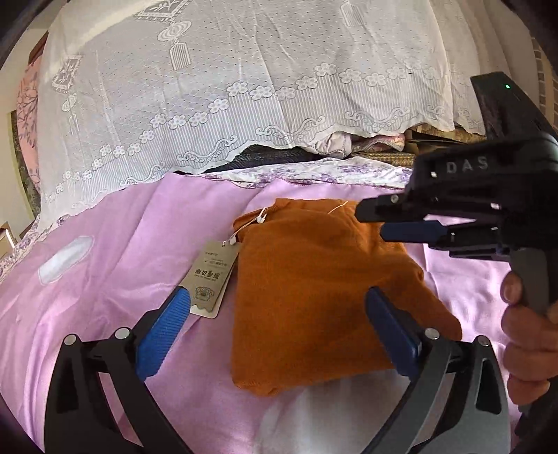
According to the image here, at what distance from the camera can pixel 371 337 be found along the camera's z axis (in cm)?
10.5

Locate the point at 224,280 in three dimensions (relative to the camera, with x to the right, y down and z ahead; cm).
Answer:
(-5.0, 4.9, 19.4)

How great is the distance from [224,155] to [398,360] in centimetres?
55.6

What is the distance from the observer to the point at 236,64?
402 millimetres

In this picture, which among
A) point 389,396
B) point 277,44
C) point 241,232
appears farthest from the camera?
point 277,44

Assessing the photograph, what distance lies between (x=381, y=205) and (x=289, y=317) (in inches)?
3.62

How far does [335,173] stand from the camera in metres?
0.378

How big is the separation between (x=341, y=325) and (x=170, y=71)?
0.625 m

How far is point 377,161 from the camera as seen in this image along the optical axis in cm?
39.8

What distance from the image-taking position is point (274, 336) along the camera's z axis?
0.119m

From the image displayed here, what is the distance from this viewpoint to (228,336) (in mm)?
154

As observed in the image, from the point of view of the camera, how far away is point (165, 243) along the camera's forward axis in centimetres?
27.1

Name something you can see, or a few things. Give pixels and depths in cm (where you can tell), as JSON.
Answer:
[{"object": "pink sheet", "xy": [122, 261], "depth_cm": 21.6}, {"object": "white lace cover", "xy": [226, 87]}, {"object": "orange knitted garment", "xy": [314, 286], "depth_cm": 14.4}, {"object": "beige paper tag", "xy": [209, 276], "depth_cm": 20.1}]

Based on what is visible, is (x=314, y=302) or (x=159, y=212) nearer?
(x=314, y=302)

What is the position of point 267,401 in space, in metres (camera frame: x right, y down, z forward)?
(-0.007, 0.116, 0.109)

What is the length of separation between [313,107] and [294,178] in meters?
0.216

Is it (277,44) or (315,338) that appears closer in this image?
(315,338)

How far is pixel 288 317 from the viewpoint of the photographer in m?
0.128
